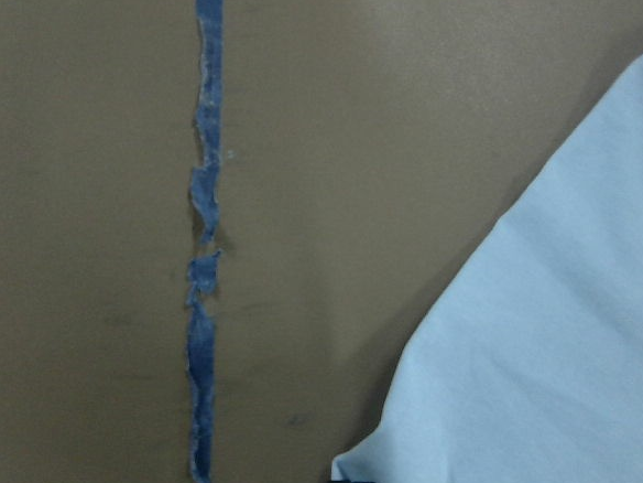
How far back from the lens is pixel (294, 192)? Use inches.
7.2
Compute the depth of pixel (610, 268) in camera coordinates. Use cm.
18.8
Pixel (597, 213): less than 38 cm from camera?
yes
